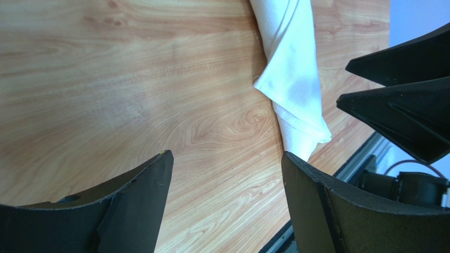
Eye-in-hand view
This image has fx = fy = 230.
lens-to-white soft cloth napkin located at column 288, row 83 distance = 24.4 cm
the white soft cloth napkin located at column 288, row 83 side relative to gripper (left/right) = right
